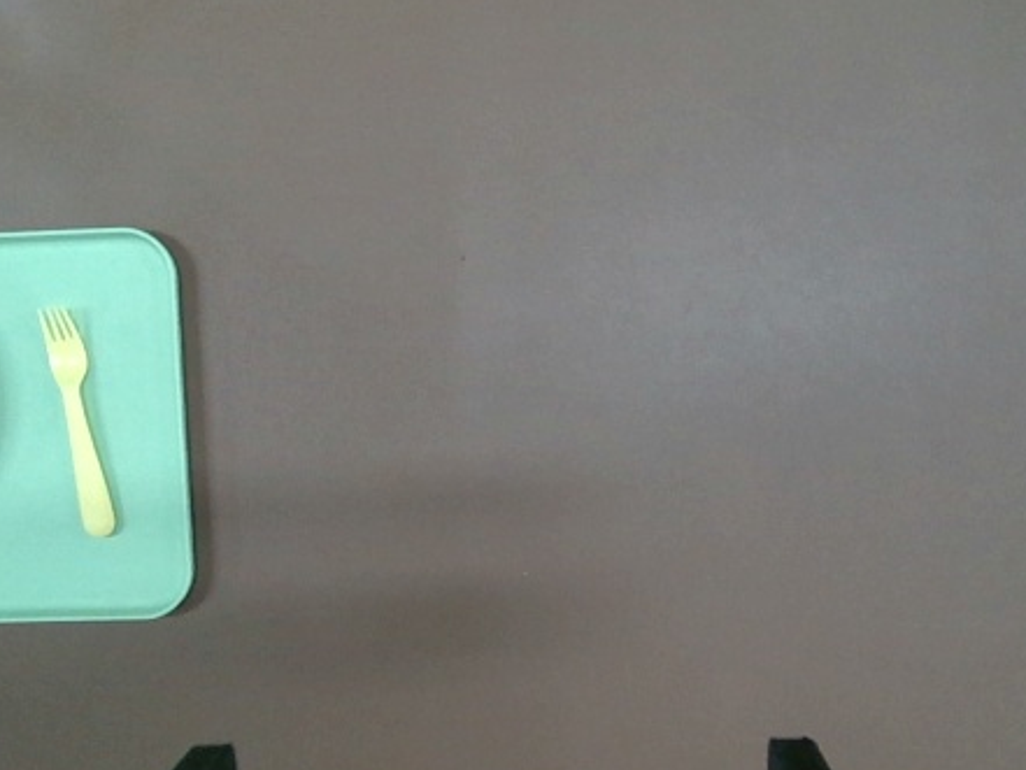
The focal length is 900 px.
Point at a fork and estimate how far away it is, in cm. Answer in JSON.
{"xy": [63, 343], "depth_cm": 61.0}
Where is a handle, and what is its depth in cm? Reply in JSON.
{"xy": [96, 505], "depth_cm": 61.3}
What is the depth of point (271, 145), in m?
0.600
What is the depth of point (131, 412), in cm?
61.1
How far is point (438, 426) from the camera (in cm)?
60.8
